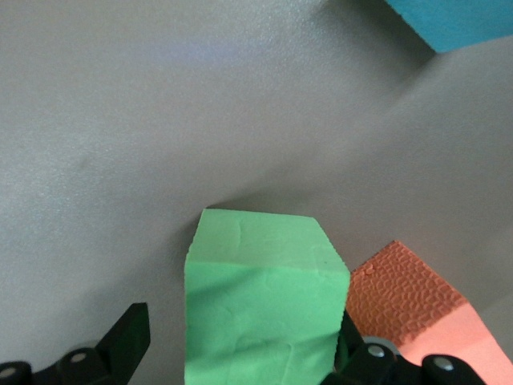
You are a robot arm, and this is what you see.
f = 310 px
### If this photo were rotated 180 degrees, would the orange block @ (401, 302) end up right of centre?
No.

### Which half, bottom or top, does the blue block @ (450, 24) occupy after the frame is given a three-quarter turn clockwise?
Top.

### Scanning the picture right to left like Arabic text, which would you reach first, the orange block @ (401, 302) or the green block @ (268, 277)?
The orange block.

### If the picture were rotated 90 degrees clockwise, would the green block @ (268, 277) appear below or above the blue block @ (450, 24)?
Above.

